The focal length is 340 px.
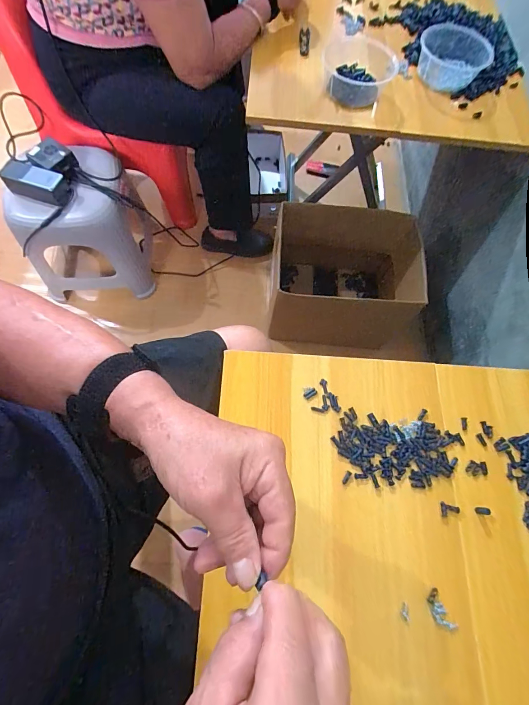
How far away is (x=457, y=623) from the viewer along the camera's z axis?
36.2cm

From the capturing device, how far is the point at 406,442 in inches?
16.94

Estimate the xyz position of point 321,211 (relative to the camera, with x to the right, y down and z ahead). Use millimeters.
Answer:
(154, -381, 914)

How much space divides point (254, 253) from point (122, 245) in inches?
16.94

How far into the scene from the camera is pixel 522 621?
0.370 metres

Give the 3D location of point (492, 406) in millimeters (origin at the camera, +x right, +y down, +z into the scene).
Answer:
(306, 73, 455)

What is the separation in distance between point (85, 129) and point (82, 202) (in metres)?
0.240

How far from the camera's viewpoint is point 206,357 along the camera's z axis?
18.17 inches

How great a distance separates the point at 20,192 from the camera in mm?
821

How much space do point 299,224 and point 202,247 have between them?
35.4 centimetres

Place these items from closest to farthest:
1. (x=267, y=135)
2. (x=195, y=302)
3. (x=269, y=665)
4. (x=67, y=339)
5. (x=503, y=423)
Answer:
1. (x=269, y=665)
2. (x=67, y=339)
3. (x=503, y=423)
4. (x=195, y=302)
5. (x=267, y=135)

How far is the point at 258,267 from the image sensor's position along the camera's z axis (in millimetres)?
1130

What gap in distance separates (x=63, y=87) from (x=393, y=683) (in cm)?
127.5

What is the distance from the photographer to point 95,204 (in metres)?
0.838

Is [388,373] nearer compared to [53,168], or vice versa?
[388,373]

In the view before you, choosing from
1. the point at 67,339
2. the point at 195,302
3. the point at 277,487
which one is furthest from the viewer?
the point at 195,302

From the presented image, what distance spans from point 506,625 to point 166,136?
3.840ft

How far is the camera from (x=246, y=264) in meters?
1.134

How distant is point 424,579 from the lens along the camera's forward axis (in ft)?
1.241

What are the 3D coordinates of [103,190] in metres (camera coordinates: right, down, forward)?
(-0.406, -0.407, 0.850)

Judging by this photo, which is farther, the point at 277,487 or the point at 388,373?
the point at 388,373

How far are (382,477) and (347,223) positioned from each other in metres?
0.740

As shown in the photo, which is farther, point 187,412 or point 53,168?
point 53,168
